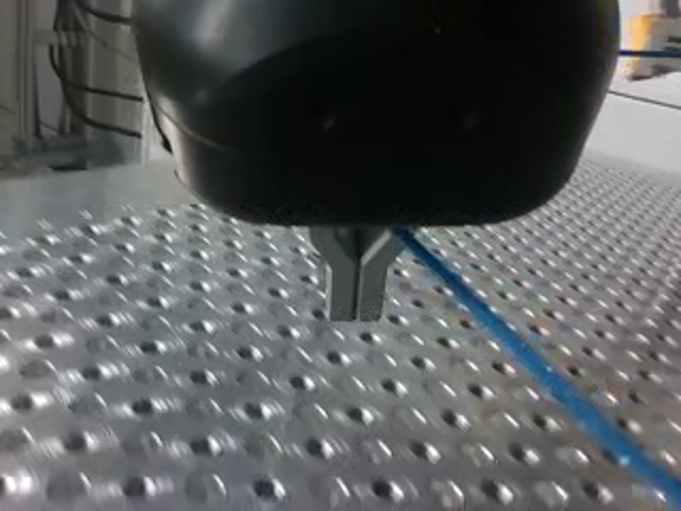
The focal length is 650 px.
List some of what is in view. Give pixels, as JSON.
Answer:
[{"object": "blue cable", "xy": [530, 360]}]

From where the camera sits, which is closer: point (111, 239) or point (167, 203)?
point (111, 239)

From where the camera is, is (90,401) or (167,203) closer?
(90,401)

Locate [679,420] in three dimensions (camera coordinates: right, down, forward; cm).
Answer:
(10.6, 5.2, 20.8)

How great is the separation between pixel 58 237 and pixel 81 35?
6.051ft

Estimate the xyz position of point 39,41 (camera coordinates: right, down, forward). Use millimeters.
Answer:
(-829, -589, 1767)

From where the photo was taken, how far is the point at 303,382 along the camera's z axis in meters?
0.186

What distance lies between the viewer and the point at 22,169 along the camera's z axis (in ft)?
5.966

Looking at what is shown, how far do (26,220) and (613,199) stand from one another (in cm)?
39.4

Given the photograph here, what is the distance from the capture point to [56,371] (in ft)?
0.545

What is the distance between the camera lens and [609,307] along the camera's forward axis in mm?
285

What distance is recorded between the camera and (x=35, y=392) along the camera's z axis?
157 mm

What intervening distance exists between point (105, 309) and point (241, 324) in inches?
1.69

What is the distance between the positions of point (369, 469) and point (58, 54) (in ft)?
6.448

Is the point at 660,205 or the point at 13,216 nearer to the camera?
the point at 13,216

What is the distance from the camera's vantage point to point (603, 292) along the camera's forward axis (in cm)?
30.0

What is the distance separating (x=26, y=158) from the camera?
1814 millimetres

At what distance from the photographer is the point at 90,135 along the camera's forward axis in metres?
1.988
